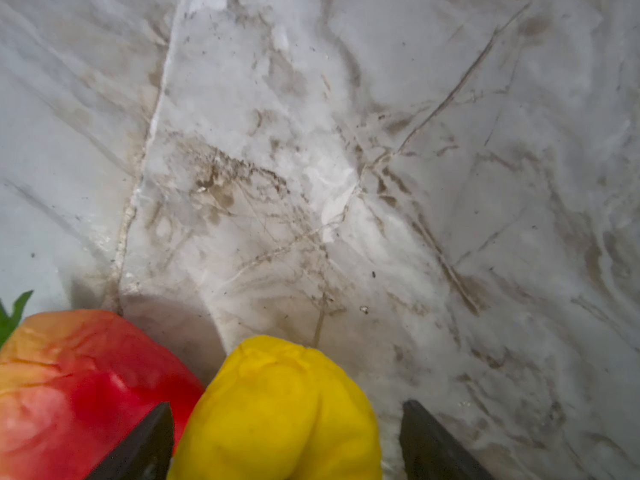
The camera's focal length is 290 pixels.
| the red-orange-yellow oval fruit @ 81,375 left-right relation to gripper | Left |
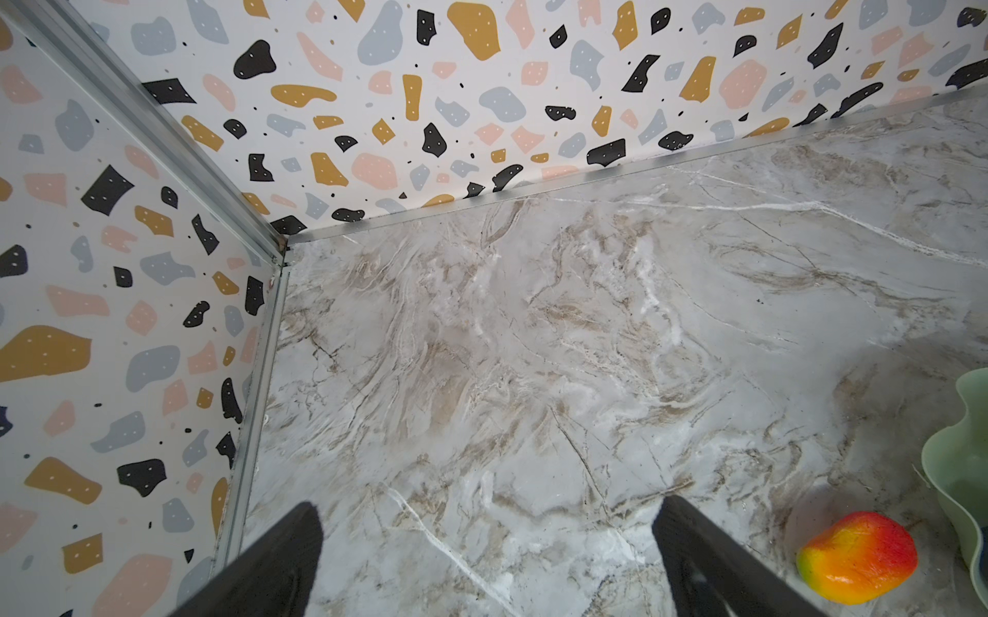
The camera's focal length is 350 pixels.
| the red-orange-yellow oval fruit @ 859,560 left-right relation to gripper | Right |
